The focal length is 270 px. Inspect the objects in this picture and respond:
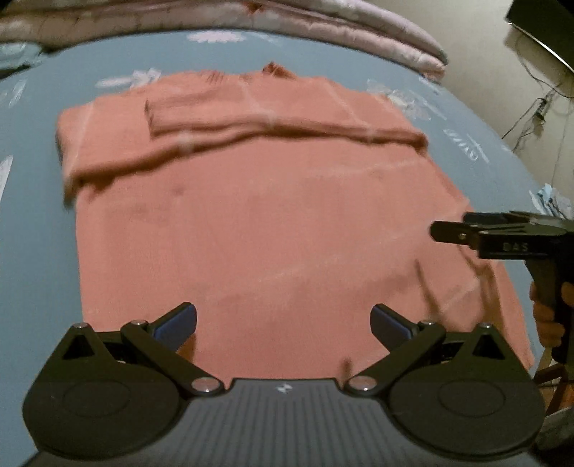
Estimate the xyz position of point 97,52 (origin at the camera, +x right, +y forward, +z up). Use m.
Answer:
(-0.395, 0.351, 0.400)

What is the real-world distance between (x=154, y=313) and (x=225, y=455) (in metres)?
0.14

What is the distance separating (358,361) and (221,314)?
0.331 ft

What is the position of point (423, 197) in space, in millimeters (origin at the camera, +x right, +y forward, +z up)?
(173, 295, 56)

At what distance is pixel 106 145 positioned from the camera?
19.5 cm

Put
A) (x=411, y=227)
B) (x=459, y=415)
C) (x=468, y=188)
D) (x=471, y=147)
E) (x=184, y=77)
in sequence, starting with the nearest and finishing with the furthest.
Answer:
(x=459, y=415) < (x=411, y=227) < (x=184, y=77) < (x=468, y=188) < (x=471, y=147)

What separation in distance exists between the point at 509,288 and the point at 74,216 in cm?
50.0

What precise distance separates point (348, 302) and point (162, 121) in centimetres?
24.0

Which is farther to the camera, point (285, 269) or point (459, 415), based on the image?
point (285, 269)

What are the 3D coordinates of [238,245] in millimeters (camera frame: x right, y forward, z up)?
(-33, 195, -3)

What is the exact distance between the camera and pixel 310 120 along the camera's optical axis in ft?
0.94

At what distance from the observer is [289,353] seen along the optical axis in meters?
0.16

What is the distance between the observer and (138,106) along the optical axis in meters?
0.24

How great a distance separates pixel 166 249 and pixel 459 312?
26.9 cm

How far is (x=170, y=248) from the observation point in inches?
7.06

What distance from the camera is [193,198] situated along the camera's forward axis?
0.676 feet

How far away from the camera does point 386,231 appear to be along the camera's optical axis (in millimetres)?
244

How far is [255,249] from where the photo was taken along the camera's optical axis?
19.8cm

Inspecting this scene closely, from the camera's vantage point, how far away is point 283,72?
0.36 metres

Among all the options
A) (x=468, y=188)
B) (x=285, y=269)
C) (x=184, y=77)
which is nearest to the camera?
(x=285, y=269)

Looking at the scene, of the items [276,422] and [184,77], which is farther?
[184,77]

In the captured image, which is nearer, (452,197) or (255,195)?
(255,195)

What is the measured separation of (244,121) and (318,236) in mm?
145
